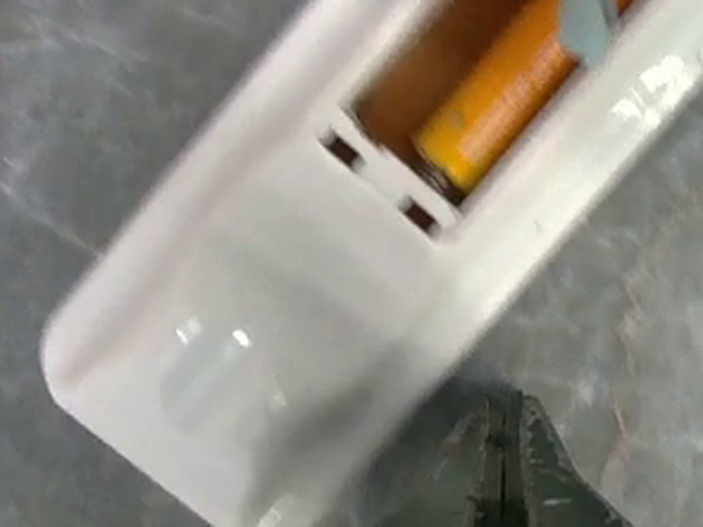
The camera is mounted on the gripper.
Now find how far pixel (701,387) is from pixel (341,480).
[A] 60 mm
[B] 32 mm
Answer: A
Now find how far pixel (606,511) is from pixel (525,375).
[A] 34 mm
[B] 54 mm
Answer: B
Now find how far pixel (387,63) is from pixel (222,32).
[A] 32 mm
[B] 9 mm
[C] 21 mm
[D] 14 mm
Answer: A
